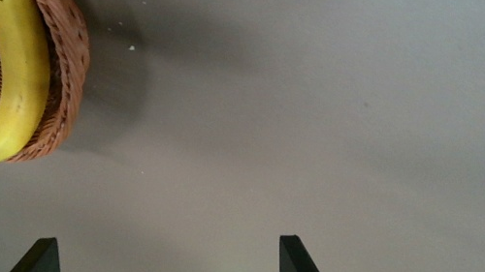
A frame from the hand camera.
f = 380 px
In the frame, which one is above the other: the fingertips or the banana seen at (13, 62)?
the banana seen at (13, 62)

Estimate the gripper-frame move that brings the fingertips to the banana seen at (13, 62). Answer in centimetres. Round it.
left 15cm / up 8cm / forward 18cm

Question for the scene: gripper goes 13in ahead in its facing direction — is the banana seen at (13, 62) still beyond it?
no

